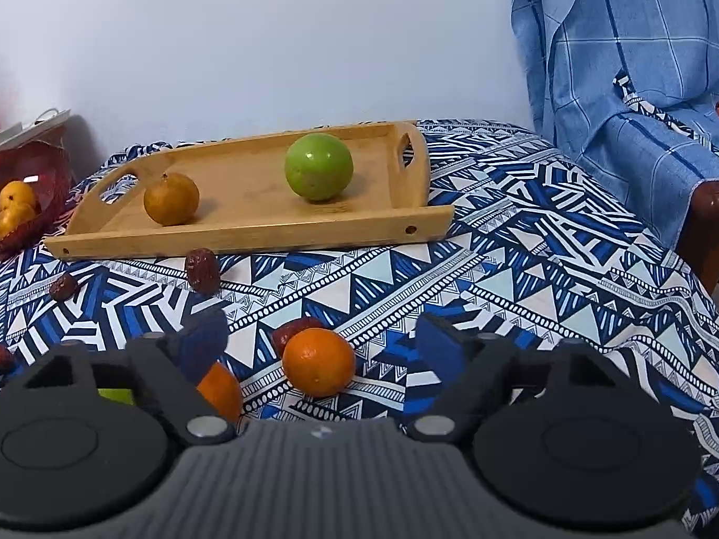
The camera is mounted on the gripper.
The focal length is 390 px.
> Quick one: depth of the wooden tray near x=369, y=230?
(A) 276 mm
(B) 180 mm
A
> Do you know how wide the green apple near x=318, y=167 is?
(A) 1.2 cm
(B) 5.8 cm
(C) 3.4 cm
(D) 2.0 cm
B
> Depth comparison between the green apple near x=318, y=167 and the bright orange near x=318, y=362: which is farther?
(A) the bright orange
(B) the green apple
B
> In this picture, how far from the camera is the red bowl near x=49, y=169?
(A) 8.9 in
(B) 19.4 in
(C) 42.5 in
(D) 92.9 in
B
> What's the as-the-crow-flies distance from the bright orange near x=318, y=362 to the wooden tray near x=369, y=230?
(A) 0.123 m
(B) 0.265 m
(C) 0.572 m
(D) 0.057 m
A
